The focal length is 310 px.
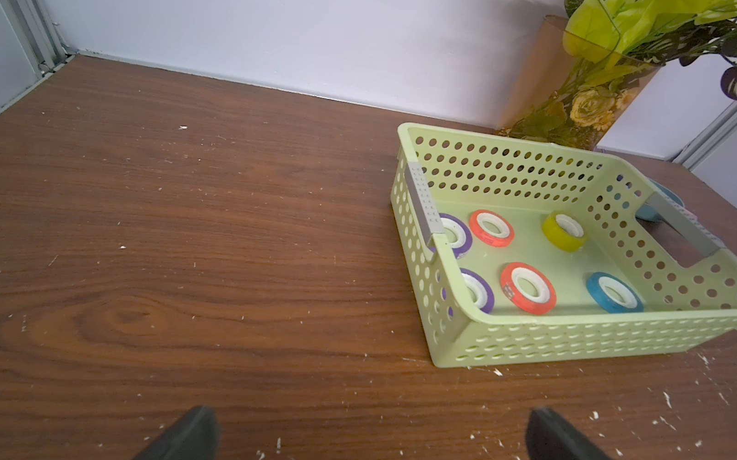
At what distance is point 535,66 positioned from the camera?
1.505 ft

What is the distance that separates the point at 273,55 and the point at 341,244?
1.161 ft

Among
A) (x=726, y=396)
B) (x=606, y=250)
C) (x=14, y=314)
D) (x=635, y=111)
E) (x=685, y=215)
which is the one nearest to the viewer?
(x=14, y=314)

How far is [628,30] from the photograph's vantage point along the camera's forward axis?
0.358m

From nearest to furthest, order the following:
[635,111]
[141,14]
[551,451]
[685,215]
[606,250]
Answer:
[551,451], [685,215], [606,250], [141,14], [635,111]

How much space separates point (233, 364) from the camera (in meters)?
0.209

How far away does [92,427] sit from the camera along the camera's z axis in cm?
17.3

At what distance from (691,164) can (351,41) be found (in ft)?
2.671

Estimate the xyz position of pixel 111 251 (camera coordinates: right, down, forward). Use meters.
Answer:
(-0.204, 0.016, 0.248)

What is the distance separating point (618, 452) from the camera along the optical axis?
22.1 cm

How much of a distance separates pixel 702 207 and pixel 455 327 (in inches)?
26.10

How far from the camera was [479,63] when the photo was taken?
1.746ft

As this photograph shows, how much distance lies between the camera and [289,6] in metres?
0.453

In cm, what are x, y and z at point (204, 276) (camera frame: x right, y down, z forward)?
(-13.1, 3.5, 25.0)

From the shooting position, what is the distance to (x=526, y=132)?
497 mm

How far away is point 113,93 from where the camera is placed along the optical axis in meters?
0.399

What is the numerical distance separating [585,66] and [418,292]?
1.221 feet

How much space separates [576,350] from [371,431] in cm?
17.2

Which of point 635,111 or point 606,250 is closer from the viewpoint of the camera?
point 606,250

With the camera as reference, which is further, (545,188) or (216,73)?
(216,73)

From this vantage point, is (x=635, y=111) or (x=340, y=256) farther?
(x=635, y=111)

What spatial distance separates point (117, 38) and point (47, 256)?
0.378m

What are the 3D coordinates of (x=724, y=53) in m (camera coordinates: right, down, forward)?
(0.424, -0.198, 0.363)
